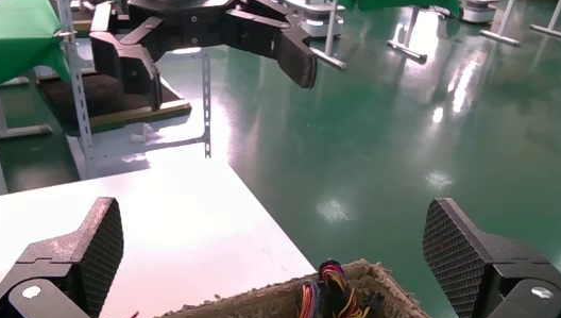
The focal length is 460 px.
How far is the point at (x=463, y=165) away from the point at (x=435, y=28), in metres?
Roughly 2.74 m.

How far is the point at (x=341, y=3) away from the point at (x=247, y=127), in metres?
Roughly 1.40 m.

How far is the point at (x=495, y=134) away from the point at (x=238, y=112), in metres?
Roughly 1.58 m.

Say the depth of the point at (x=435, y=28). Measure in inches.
About 193 in.

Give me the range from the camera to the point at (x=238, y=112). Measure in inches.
121 in from the camera.

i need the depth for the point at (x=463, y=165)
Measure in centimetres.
Maybe 258 cm.

